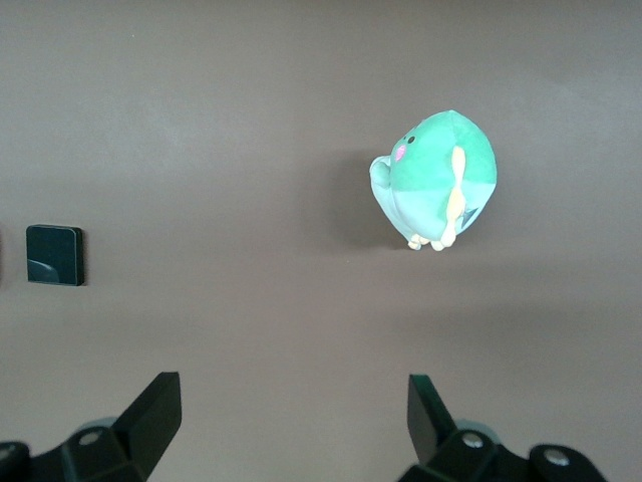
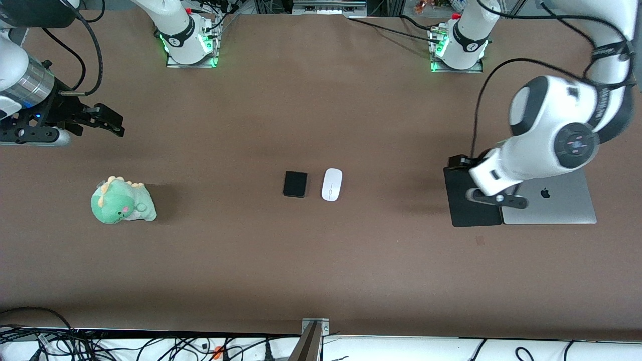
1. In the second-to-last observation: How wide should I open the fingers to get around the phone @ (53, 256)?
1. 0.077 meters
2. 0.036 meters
1
